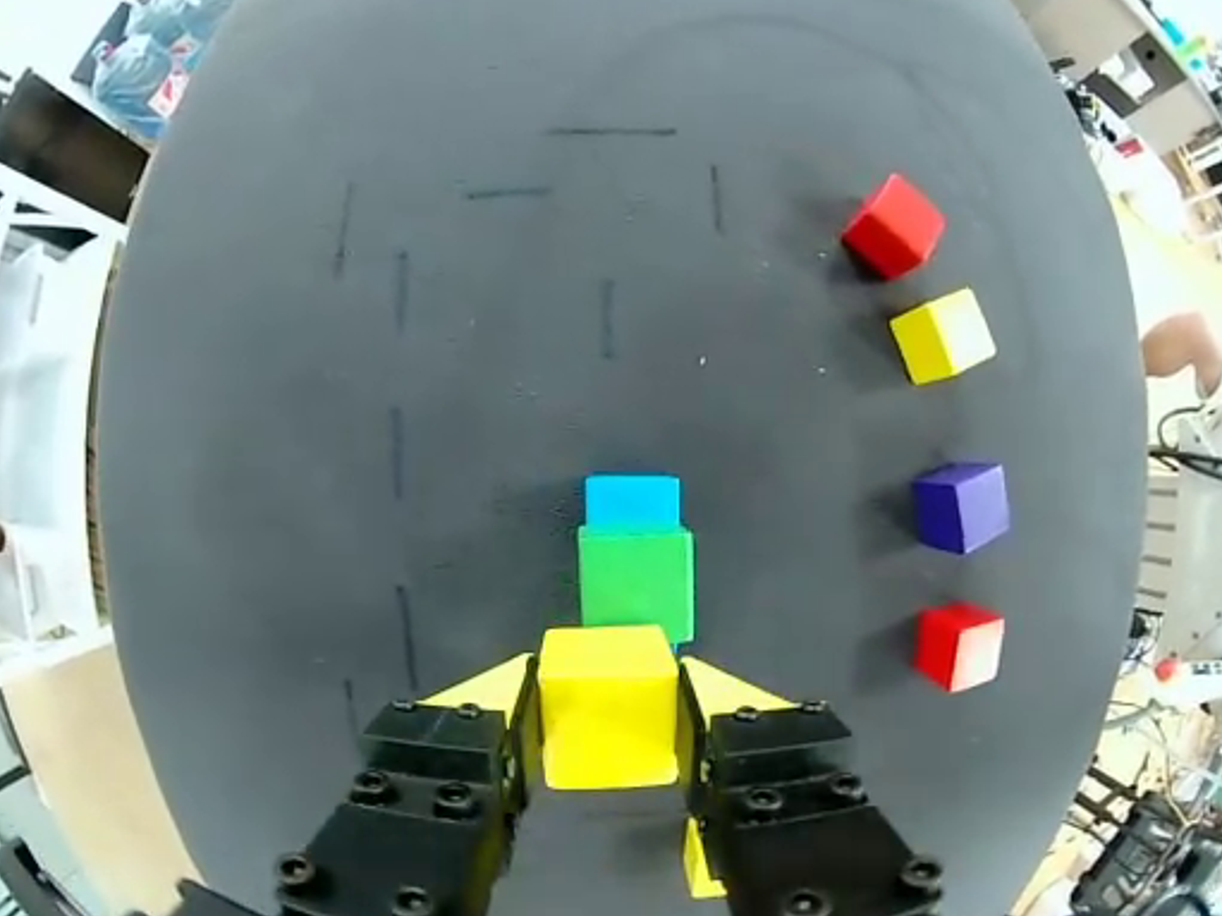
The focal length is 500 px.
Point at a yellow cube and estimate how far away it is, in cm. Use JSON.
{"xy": [608, 704], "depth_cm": 10.0}
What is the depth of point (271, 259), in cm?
18.3
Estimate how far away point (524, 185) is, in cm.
18.5
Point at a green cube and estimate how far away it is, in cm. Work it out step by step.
Pixel: (637, 577)
Edges: (582, 585), (692, 585)
Size in pixels = 692 - 582 = 110 px
Real size ≈ 2.9 cm
Distance = focal length · real size / size in pixels = 500 · 2.9 / 110 = 13.2 cm
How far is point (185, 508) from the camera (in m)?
0.183
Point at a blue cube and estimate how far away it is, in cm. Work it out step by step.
Pixel: (632, 501)
Edges: (584, 501), (680, 501)
Size in pixels = 680 - 584 = 96 px
Real size ≈ 3.0 cm
Distance = focal length · real size / size in pixels = 500 · 3.0 / 96 = 15.6 cm
